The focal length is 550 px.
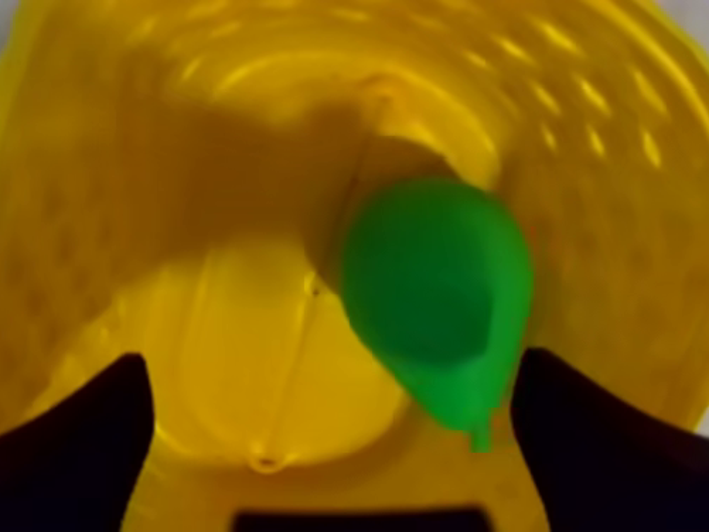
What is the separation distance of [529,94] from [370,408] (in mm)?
145

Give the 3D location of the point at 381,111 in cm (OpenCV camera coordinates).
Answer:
(1.0, -5.5, 19.1)

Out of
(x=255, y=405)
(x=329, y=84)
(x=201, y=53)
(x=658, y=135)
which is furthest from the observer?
(x=255, y=405)

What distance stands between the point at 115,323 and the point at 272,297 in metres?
0.06

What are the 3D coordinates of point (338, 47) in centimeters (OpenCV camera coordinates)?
(-0.5, -7.5, 17.7)

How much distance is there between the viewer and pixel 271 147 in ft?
0.63

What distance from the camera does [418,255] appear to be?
16.6 centimetres

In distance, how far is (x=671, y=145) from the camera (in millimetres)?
137

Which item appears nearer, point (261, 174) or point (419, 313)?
point (419, 313)

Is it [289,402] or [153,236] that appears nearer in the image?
[153,236]

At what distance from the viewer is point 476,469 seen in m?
0.21

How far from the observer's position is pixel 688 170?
0.443ft

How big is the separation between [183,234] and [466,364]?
110 millimetres

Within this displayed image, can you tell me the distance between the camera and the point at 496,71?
0.564ft

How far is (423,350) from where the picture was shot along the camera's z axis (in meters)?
0.17

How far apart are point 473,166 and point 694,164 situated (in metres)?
0.09

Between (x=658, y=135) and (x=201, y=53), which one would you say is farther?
(x=201, y=53)

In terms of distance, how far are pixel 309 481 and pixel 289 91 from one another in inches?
6.72

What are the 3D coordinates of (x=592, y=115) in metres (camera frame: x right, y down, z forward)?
(0.076, -0.048, 0.158)

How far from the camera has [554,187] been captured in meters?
0.19

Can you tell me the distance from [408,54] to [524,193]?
0.227 ft

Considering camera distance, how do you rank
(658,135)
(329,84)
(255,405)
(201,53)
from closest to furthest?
(658,135), (201,53), (329,84), (255,405)

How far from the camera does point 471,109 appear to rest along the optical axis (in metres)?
0.19
